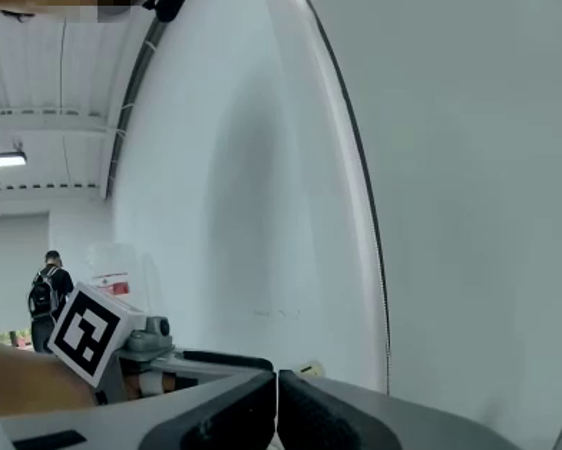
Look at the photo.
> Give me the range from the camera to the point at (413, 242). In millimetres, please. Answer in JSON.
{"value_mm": 317}
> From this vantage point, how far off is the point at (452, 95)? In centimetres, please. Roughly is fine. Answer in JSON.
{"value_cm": 28}
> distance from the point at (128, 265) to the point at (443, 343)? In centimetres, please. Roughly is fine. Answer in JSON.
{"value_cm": 118}
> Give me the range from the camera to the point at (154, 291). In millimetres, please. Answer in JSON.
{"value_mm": 861}
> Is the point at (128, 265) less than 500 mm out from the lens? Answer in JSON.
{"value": false}
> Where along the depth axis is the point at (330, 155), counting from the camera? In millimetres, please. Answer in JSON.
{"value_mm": 356}
